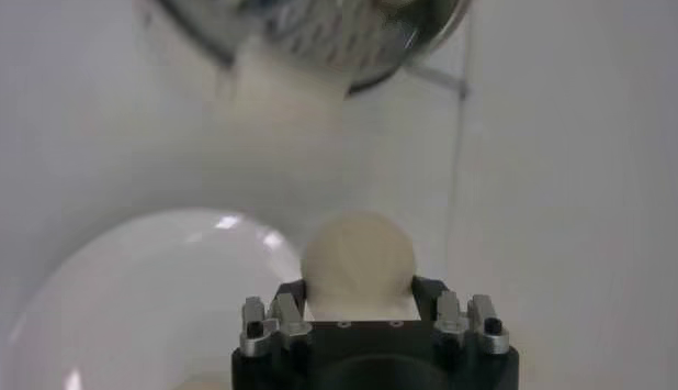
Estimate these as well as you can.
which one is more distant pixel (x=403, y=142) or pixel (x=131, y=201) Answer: Pixel (x=403, y=142), it's more distant.
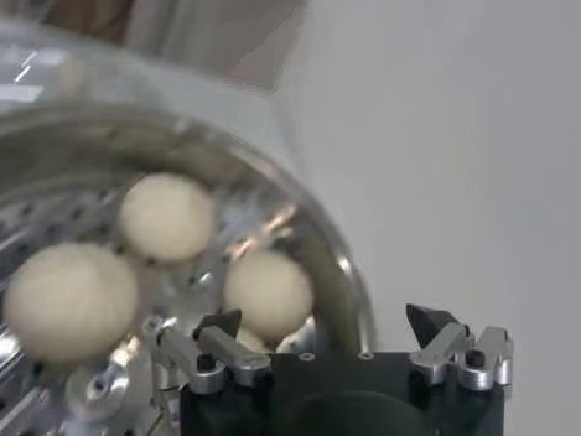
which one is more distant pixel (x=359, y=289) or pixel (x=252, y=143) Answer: Pixel (x=252, y=143), it's more distant.
